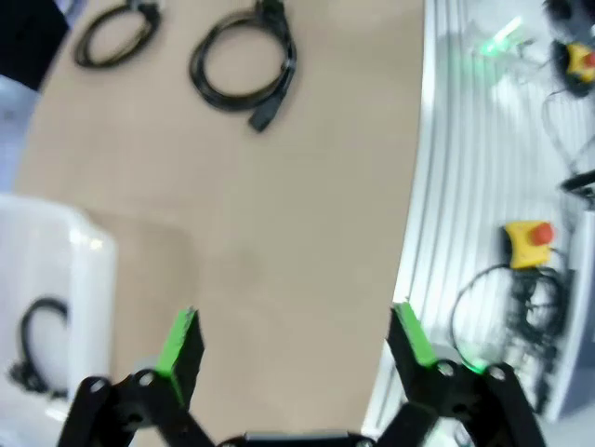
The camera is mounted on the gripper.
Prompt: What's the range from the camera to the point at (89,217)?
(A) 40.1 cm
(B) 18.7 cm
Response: A

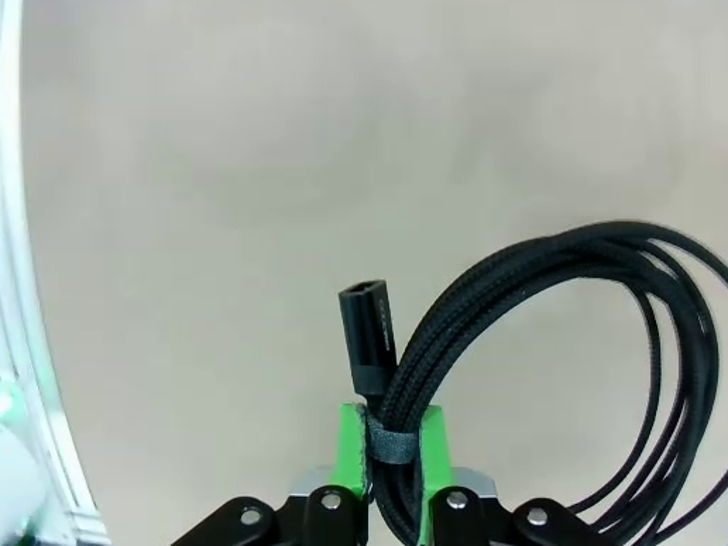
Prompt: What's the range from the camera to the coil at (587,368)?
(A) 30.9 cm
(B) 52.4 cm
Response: A

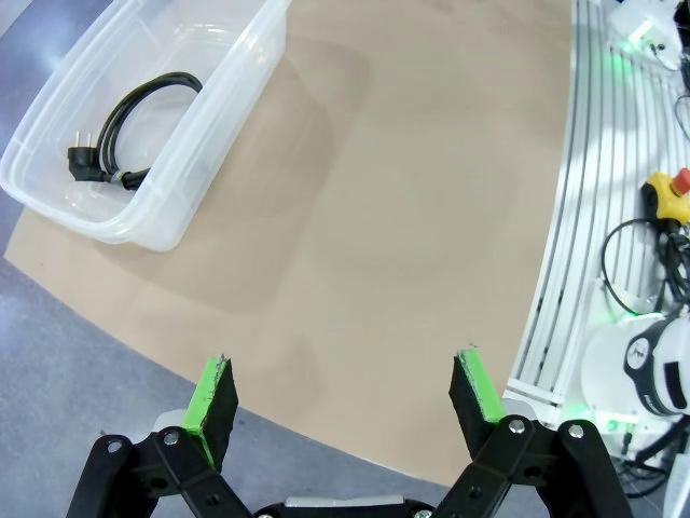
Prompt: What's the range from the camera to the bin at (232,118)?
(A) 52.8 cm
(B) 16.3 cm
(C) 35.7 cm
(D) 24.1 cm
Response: C

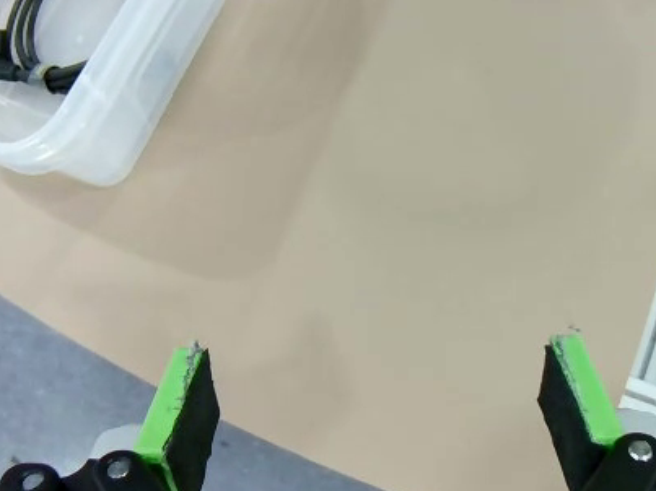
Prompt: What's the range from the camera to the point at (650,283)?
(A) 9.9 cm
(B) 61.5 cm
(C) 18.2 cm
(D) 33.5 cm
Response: D

